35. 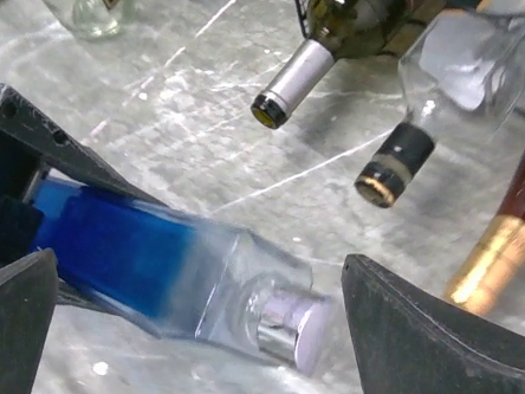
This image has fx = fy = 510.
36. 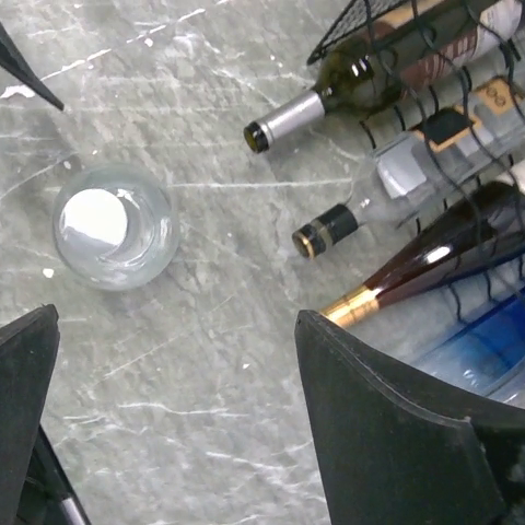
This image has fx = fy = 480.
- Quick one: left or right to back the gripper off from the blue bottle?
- left
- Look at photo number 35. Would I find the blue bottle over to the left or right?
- left
